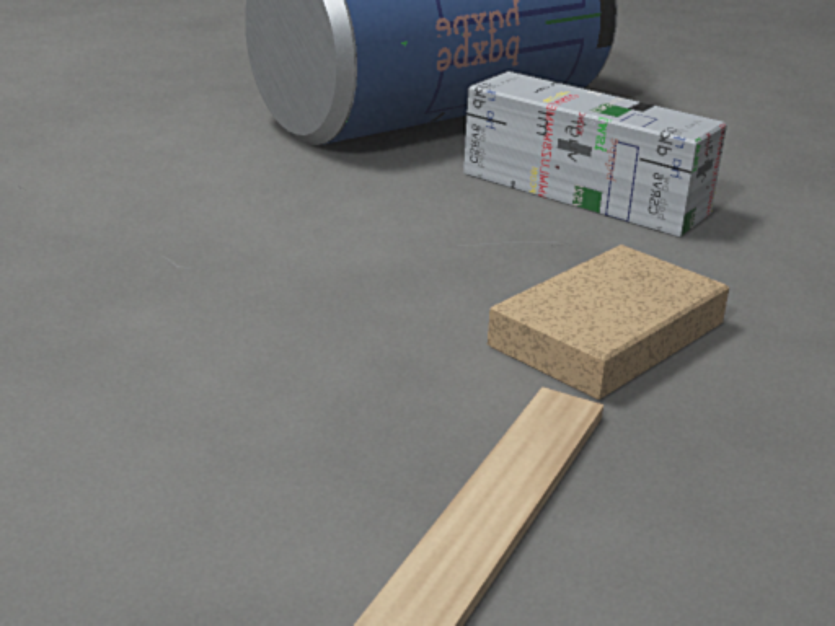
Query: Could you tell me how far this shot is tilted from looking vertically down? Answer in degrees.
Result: 62
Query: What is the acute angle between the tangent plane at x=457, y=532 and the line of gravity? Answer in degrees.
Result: 90
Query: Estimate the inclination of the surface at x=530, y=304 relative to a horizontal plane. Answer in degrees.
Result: 0
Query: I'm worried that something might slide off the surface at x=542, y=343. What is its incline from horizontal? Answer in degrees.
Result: 89
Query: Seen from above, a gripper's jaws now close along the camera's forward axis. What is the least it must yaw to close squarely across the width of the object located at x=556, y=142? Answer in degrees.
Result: 36
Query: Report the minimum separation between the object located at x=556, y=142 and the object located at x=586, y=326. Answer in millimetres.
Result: 37
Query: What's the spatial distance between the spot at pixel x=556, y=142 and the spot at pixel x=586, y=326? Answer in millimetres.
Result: 100
